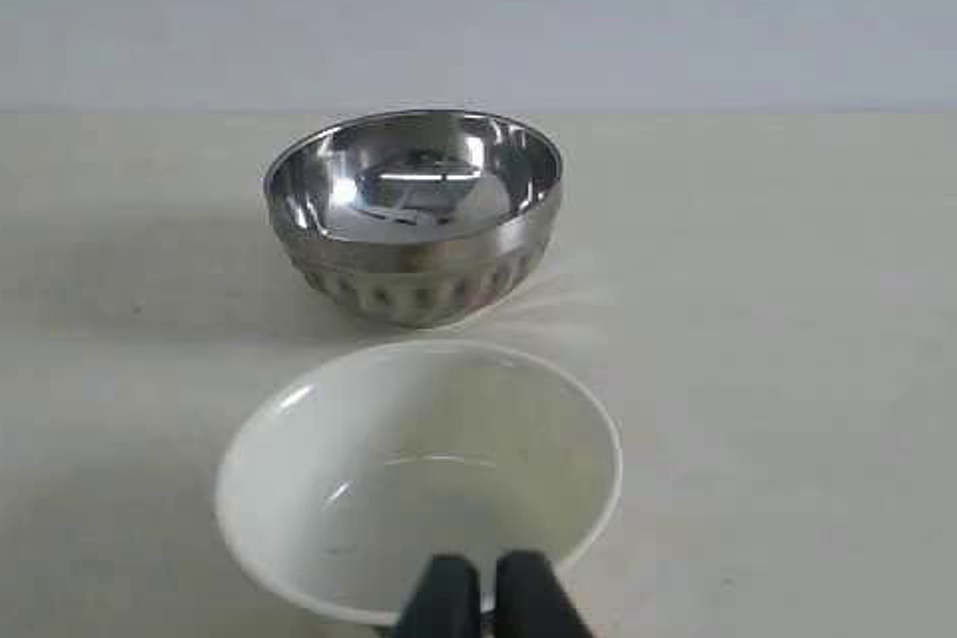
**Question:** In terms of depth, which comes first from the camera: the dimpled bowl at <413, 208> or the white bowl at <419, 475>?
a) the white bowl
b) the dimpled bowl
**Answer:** a

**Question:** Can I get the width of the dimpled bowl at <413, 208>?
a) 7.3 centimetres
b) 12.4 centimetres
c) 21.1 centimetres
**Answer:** b

